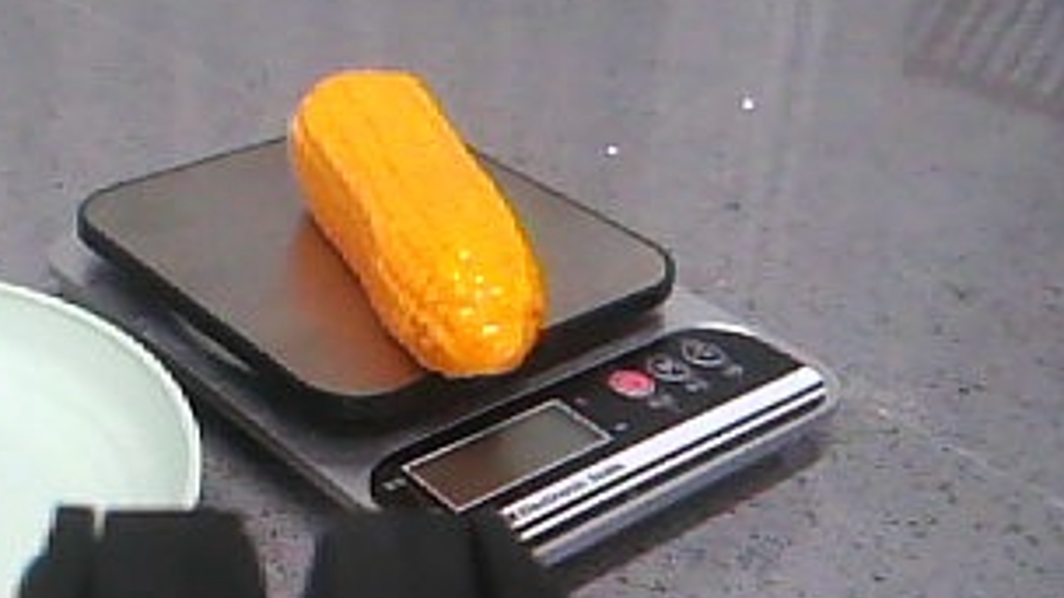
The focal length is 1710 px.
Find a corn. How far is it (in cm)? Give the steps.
Pixel: (400, 190)
Edge pixels: (350, 268), (487, 178)
Apparent size = √((487 − 350)² + (268 − 178)²) = 164 px
Real size ≈ 4.4 cm
Distance from the camera = focal length × real size ÷ apparent size = 1710 × 4.4 ÷ 164 = 45.9 cm
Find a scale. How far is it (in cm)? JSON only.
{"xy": [649, 396], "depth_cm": 45.8}
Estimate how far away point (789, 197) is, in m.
0.617
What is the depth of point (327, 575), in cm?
10.7
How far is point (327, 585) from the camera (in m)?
0.106
